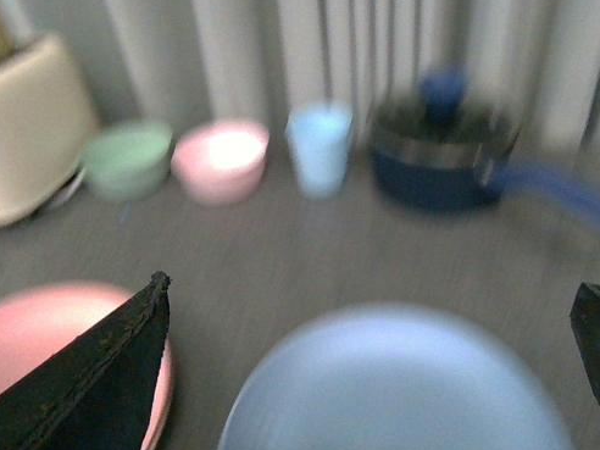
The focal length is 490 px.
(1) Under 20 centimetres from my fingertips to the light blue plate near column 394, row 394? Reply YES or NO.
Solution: NO
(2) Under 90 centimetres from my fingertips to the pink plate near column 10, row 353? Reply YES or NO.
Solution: YES
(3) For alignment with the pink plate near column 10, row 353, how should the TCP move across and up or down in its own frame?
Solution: left by 27.0 centimetres; down by 24.6 centimetres
